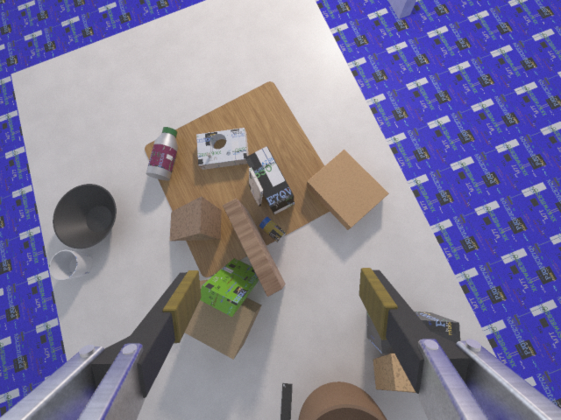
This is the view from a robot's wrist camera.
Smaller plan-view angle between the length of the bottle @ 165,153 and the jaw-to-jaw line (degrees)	79
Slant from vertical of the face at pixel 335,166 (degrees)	90
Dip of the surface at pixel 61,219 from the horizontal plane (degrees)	51
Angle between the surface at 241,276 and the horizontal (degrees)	68
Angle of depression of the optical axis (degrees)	78
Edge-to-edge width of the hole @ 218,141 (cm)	3.6
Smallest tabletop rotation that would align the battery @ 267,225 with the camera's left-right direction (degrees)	41
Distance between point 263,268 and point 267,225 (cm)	12.1
